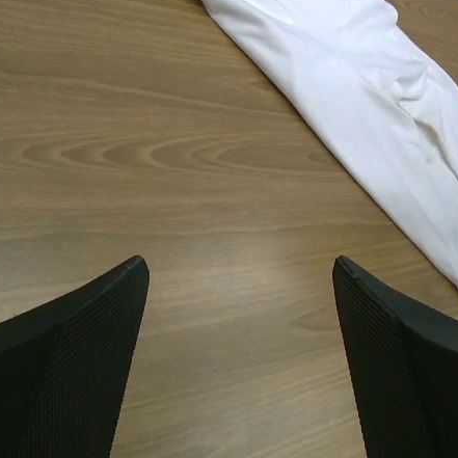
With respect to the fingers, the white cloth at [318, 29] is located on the right.
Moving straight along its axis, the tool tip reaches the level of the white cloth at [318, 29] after 0.354 m.
